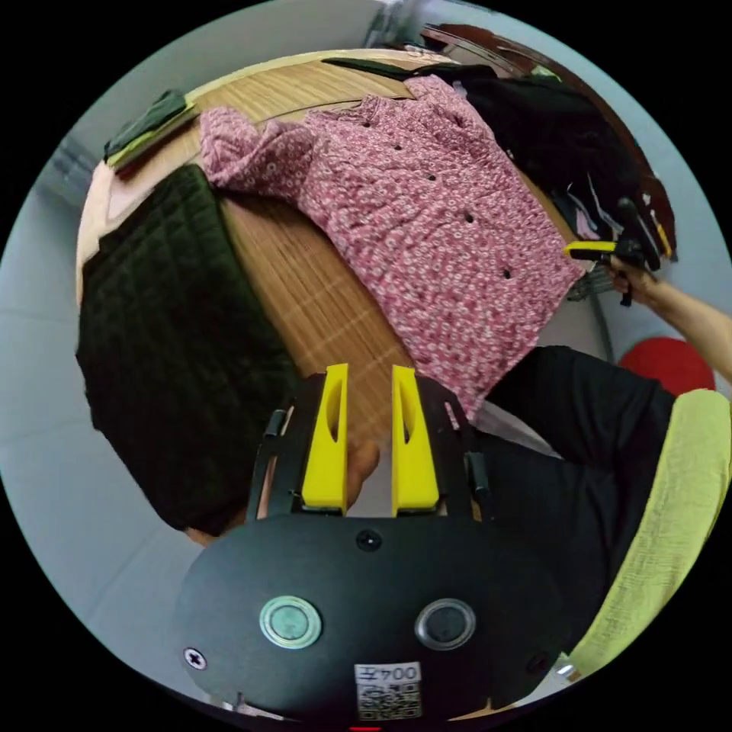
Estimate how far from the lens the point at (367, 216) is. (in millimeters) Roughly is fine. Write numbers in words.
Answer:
two hundred fifty-eight millimetres
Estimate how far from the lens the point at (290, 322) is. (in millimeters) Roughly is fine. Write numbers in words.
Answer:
two hundred seventy-four millimetres
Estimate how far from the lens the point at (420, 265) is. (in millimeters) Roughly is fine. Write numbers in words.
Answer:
two hundred seventy-seven millimetres
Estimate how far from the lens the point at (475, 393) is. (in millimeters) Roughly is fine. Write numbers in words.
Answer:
two hundred ninety-five millimetres
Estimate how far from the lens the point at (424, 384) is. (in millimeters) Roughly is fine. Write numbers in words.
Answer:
one hundred six millimetres
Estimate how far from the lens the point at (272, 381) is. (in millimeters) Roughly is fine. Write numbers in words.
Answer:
two hundred forty millimetres
